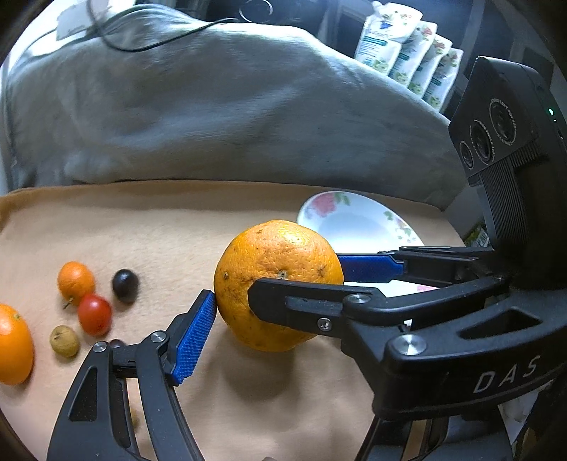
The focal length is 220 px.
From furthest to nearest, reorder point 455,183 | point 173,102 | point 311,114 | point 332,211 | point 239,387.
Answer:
point 455,183 > point 332,211 > point 311,114 > point 173,102 > point 239,387

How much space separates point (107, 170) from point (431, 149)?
1.453 feet

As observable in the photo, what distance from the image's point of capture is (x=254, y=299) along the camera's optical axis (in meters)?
0.089

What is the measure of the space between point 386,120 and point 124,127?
29.0 cm

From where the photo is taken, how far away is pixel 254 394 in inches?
4.88

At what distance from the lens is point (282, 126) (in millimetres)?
195

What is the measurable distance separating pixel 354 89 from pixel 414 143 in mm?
141

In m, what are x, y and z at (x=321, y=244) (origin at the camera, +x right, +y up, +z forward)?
(0.022, -0.005, 0.111)

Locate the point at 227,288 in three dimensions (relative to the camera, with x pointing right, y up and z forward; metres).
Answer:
(-0.026, -0.027, 0.106)

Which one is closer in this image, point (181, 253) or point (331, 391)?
point (331, 391)

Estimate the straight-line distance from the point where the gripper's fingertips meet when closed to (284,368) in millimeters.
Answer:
67

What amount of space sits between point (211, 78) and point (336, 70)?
120mm

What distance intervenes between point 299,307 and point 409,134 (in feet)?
0.963

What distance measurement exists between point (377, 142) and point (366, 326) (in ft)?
0.850

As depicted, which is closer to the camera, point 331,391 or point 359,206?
point 331,391

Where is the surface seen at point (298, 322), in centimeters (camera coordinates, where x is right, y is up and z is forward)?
(0.7, -3.0, 7.1)

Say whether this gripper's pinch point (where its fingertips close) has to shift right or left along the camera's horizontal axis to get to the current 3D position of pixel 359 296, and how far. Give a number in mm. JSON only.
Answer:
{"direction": "right", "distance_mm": 25}

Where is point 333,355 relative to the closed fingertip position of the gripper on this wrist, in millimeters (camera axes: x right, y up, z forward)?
(46, -64, 26)

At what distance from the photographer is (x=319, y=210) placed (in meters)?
0.242

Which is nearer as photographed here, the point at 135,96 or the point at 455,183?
the point at 135,96

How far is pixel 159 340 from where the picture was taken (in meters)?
0.069

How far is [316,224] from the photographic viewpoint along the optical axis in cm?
23.0

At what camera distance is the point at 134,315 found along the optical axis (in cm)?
13.6

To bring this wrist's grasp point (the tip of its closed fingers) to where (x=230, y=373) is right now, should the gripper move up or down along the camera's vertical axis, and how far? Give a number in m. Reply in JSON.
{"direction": "down", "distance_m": 0.064}

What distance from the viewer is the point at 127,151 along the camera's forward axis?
164mm

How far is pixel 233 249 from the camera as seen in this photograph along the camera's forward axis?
0.374 feet

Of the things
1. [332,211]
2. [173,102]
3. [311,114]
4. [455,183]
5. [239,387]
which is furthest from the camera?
[455,183]
